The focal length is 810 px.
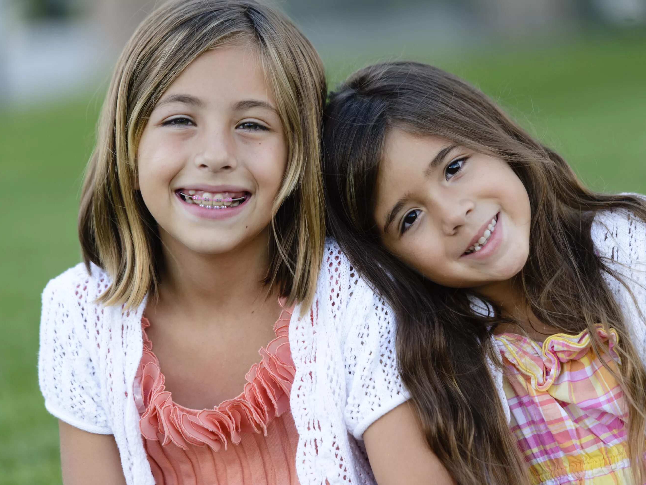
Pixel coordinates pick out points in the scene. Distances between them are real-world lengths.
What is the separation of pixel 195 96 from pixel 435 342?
0.88m

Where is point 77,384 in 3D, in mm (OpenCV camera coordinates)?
(-678, 392, 2252)

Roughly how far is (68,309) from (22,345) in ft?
6.86

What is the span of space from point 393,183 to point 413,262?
8.9 inches

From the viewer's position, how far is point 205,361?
228 cm

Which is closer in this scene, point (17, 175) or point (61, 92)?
point (17, 175)

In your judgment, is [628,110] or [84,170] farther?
[628,110]

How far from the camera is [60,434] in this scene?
2.27 m

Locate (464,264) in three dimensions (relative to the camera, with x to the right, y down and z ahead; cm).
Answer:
(37, 6, 213)

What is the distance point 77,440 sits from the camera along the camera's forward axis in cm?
225

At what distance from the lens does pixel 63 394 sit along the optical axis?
2.25 m

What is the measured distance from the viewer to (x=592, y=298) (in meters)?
2.13

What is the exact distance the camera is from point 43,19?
1899 cm

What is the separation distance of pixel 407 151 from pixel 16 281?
4088 mm

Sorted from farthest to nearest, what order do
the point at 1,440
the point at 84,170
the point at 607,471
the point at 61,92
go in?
the point at 61,92
the point at 1,440
the point at 84,170
the point at 607,471

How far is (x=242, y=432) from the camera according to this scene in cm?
224

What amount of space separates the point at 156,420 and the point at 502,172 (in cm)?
115

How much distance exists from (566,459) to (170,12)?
5.25ft

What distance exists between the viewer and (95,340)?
225cm

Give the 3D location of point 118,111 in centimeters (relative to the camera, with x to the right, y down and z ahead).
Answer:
(-55, -35, 221)

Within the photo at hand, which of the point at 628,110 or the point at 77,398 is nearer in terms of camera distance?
the point at 77,398

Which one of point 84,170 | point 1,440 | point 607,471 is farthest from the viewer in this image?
point 1,440

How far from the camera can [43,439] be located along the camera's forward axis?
3165 millimetres
